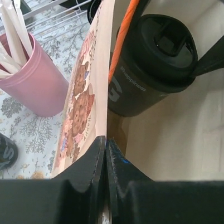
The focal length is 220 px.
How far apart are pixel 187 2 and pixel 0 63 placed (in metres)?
0.317

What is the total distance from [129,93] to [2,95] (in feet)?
1.391

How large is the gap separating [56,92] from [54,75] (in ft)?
0.107

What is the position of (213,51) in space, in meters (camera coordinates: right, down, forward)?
(0.089, -0.053, 0.192)

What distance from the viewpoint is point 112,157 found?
0.339 feet

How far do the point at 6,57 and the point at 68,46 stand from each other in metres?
0.194

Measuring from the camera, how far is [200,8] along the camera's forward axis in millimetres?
230

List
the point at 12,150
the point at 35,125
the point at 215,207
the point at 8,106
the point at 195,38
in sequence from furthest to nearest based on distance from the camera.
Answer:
the point at 8,106 > the point at 35,125 > the point at 12,150 > the point at 195,38 > the point at 215,207

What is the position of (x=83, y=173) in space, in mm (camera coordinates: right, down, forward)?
(-11, 24, 85)

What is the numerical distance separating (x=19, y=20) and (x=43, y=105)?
0.155 metres

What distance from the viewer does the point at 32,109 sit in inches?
17.62

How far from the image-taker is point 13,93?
15.07 inches

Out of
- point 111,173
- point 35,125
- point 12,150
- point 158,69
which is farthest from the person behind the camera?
point 35,125

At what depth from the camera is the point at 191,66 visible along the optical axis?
206mm

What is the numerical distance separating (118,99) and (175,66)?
2.84 inches

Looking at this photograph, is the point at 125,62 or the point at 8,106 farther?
the point at 8,106

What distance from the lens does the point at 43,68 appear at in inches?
14.74

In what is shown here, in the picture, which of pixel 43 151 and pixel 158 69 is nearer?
pixel 158 69

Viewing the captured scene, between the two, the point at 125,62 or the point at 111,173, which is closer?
the point at 111,173

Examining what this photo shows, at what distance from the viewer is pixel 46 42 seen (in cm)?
57.3

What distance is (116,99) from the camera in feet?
0.804

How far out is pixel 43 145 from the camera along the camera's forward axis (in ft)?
1.495

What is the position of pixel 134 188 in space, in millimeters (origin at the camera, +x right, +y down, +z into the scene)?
(3, 12, 33)
